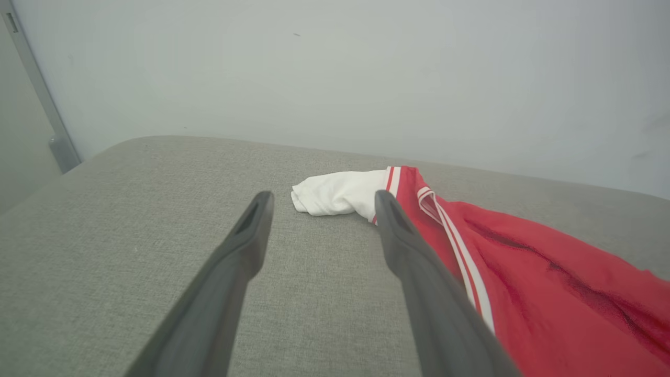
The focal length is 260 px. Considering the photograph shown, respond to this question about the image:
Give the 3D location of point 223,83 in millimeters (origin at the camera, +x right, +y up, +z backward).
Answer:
(-233, 208, -545)

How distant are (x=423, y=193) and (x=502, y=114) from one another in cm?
42.4

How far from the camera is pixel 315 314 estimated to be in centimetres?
19.8

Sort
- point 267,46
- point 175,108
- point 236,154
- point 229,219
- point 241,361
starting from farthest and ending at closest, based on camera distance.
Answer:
point 175,108, point 267,46, point 236,154, point 229,219, point 241,361

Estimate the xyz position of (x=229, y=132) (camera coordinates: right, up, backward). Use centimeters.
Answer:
(-24.2, 11.4, -60.5)

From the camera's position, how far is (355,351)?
182 mm

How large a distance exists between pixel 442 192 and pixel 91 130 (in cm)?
81.8

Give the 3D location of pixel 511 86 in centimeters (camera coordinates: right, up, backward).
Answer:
(36.8, 19.4, -51.2)

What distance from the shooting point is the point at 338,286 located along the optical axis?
0.720ft

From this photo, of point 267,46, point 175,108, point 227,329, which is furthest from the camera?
point 175,108

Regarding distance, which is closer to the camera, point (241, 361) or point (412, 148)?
point (241, 361)

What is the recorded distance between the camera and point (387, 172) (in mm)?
299

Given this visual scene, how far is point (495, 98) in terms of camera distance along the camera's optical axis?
52.8 centimetres

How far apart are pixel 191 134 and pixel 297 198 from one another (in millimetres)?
453

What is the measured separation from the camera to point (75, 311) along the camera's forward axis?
183 millimetres

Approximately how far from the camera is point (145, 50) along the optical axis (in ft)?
1.690

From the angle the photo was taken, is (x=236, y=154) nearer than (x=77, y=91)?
Yes

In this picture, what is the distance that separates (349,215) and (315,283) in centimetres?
9.4

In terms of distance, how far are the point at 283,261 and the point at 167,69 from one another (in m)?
0.529

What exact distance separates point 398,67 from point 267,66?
26.6 cm

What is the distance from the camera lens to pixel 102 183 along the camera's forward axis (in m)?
0.311

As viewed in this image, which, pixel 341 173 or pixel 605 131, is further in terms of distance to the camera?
pixel 605 131

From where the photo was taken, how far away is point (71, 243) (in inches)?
9.13
